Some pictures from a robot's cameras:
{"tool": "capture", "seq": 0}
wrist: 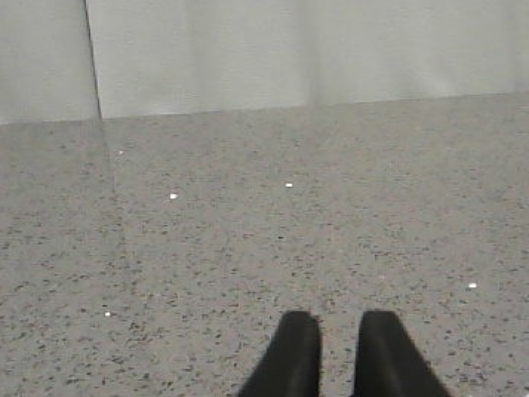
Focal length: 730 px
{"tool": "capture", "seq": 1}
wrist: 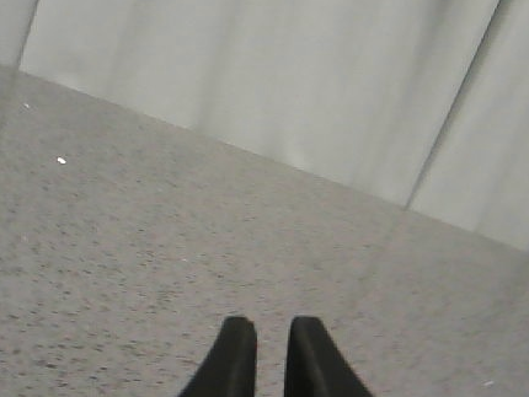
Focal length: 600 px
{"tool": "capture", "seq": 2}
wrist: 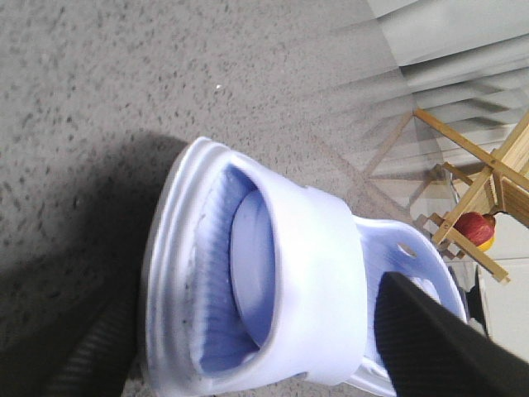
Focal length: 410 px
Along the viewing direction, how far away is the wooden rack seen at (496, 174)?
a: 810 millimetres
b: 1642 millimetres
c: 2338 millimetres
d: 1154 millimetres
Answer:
a
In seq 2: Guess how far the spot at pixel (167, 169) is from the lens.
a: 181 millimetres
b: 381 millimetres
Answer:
a
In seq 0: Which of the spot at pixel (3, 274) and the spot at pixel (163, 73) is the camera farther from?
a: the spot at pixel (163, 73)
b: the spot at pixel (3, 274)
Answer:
a
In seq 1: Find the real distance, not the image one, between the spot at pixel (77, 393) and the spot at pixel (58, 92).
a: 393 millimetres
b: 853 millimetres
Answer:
a
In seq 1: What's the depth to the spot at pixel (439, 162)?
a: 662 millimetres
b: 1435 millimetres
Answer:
a
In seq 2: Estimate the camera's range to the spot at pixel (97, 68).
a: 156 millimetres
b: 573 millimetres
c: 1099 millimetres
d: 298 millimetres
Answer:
a
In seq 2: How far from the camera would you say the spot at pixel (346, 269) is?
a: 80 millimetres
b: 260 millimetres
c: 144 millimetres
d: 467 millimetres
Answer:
c
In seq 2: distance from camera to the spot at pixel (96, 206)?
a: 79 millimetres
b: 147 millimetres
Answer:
b
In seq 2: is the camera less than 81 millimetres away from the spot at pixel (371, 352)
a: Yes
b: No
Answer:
b
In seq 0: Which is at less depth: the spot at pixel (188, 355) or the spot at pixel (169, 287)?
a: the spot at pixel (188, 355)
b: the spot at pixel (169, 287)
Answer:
a
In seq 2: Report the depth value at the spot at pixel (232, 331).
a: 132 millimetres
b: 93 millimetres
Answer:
a
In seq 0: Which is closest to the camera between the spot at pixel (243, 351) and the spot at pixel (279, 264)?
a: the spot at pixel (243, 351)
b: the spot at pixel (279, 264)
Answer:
a
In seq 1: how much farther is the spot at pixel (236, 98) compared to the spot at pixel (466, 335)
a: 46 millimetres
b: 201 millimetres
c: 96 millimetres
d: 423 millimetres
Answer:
b
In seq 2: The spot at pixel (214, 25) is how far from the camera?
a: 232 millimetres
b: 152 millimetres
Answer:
a
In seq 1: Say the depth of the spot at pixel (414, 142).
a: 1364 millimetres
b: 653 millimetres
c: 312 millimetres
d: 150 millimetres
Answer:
b
